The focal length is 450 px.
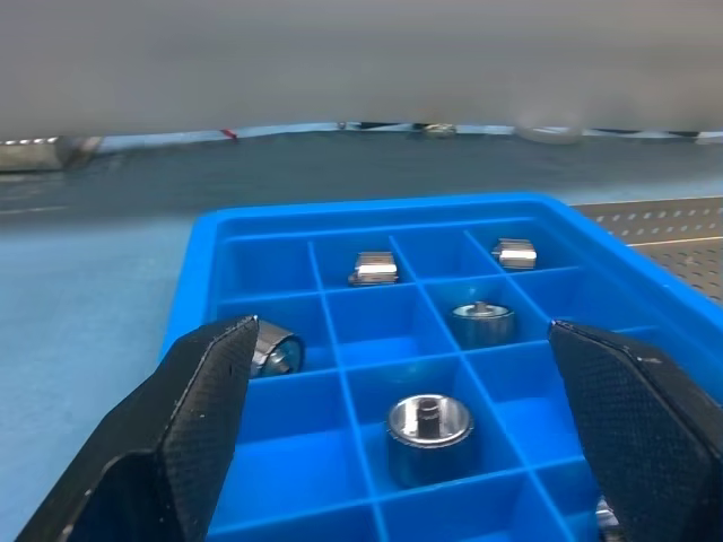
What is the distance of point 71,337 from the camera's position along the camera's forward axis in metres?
0.247

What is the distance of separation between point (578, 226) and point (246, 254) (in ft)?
0.636

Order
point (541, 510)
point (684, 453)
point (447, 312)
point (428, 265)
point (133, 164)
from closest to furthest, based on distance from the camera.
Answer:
1. point (684, 453)
2. point (541, 510)
3. point (447, 312)
4. point (428, 265)
5. point (133, 164)

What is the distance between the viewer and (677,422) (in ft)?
0.213

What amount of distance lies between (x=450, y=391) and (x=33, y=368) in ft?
0.690

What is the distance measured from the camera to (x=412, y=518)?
13.6 cm

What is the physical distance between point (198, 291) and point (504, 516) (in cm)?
14.4

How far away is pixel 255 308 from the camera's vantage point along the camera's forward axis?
8.46 inches

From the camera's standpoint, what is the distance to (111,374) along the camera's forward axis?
223 mm

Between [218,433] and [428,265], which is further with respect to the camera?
[428,265]

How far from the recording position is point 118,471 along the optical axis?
0.058 meters

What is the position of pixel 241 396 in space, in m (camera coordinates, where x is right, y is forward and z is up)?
(-0.025, 0.090, -0.025)

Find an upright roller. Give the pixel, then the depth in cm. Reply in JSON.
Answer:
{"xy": [430, 426], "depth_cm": 16.5}

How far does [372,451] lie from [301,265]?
12.2 centimetres

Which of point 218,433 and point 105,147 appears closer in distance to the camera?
point 218,433

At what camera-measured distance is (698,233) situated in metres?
0.376

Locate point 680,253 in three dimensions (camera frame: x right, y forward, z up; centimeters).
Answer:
(25.8, 35.5, 1.9)

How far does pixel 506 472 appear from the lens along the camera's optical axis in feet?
0.463
